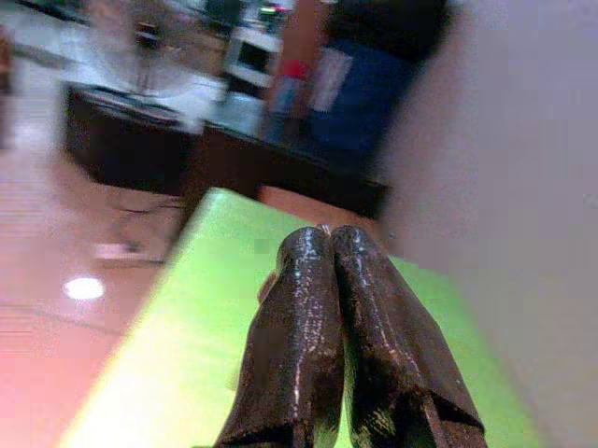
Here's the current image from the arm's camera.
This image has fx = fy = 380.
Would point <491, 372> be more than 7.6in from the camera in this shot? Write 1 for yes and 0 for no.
1
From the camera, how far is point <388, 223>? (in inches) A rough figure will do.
37
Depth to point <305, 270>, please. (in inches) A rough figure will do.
3
